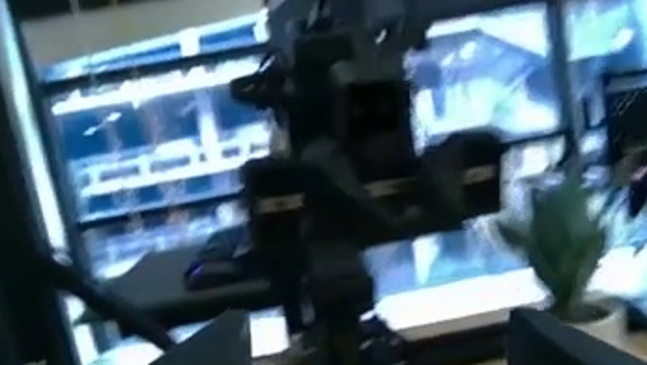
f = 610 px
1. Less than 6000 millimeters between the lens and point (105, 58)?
Yes
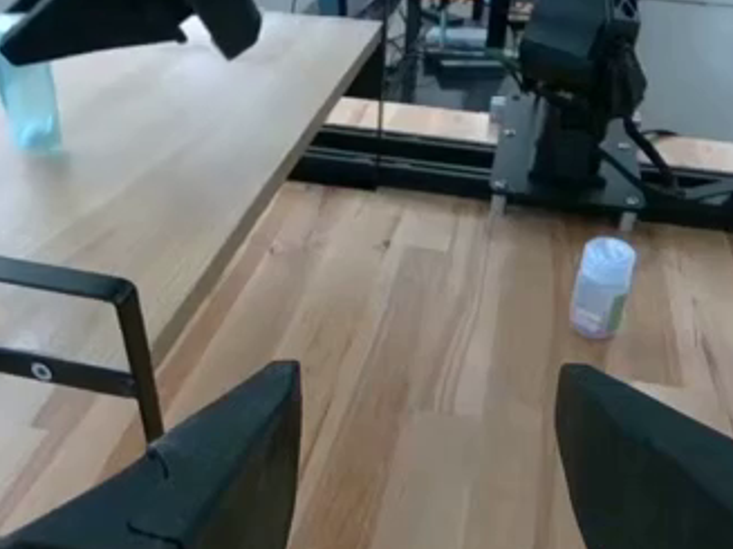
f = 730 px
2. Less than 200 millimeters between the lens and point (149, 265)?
No
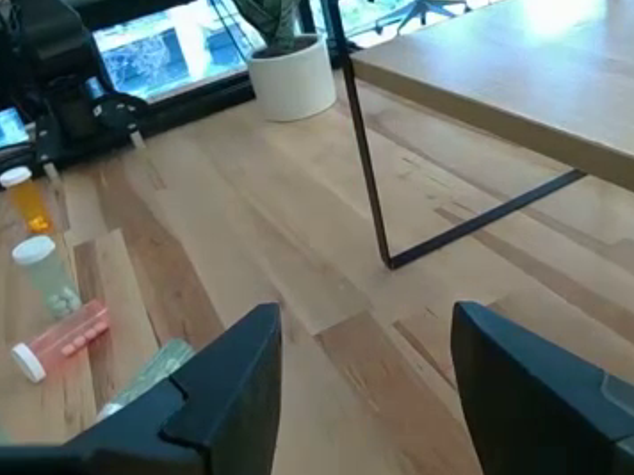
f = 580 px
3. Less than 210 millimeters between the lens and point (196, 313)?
No
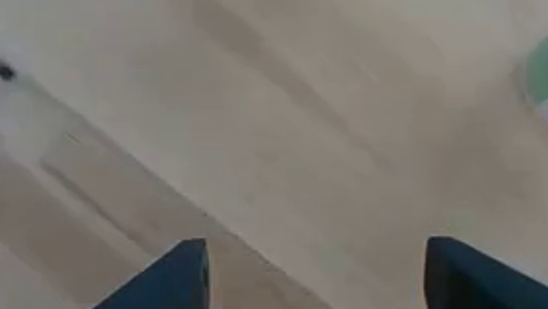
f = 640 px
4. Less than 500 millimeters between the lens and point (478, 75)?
Yes
